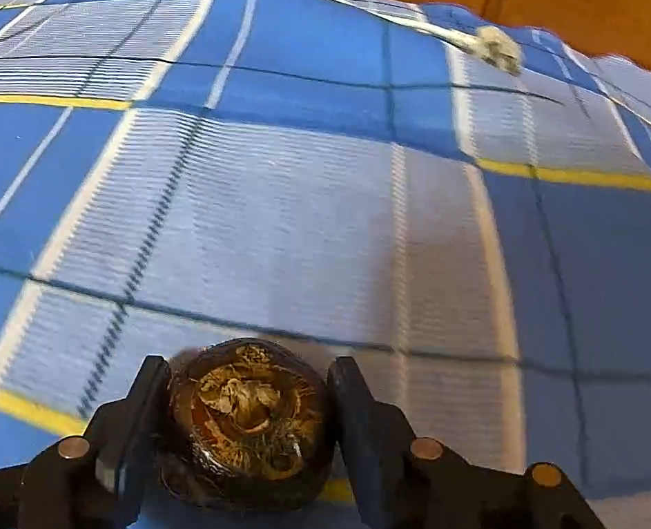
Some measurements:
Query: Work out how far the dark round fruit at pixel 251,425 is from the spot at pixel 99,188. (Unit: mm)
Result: It comes to 125 mm.
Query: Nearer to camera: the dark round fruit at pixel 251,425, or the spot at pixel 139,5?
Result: The dark round fruit at pixel 251,425 is nearer the lens.
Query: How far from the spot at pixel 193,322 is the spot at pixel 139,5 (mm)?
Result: Straight line: 280 mm.
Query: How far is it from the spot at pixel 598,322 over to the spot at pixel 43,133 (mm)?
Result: It comes to 281 mm.
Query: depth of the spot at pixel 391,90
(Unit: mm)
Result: 226 mm, roughly.
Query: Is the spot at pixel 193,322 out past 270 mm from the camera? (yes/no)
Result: No
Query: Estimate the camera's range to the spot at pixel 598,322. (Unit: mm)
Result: It's 160 mm away.
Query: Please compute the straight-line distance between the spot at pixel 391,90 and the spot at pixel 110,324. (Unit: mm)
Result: Just about 189 mm.
